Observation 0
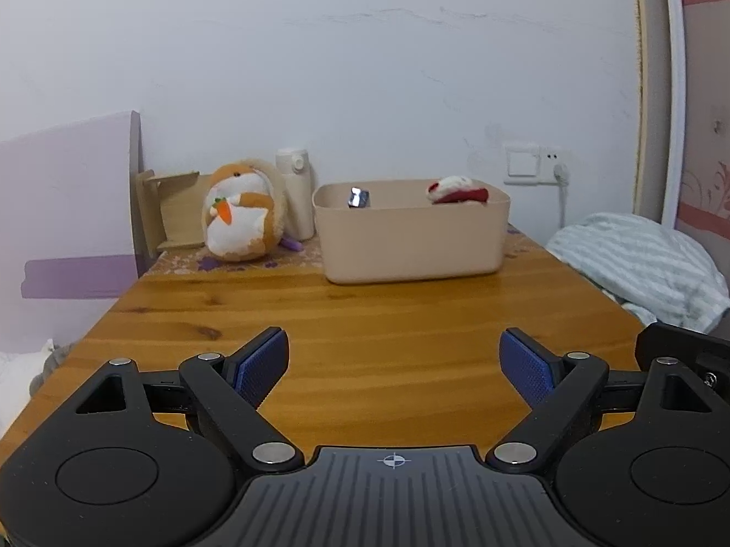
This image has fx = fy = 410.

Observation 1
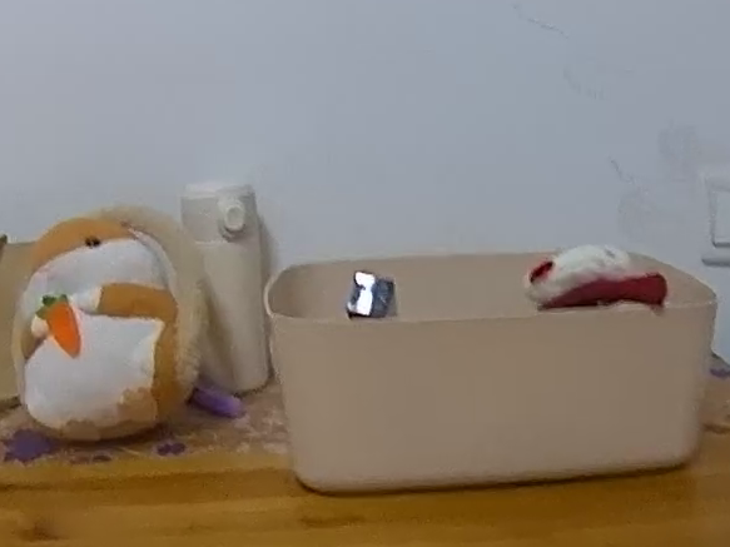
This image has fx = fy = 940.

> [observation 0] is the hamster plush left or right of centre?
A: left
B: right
A: left
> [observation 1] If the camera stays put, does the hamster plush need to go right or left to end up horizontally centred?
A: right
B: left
A: right
